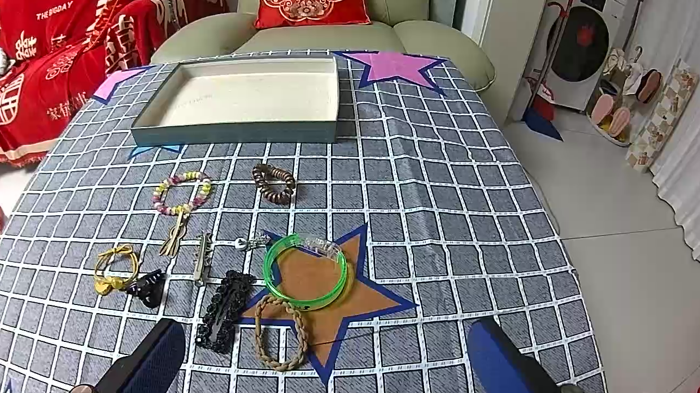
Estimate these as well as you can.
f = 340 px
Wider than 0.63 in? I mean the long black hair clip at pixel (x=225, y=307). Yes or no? Yes
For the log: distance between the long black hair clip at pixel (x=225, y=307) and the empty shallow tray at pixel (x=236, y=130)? Roughly 23.3 cm
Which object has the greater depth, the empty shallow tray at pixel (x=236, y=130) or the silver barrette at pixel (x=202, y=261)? The empty shallow tray
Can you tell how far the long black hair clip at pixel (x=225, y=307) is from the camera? Roughly 28.0 cm
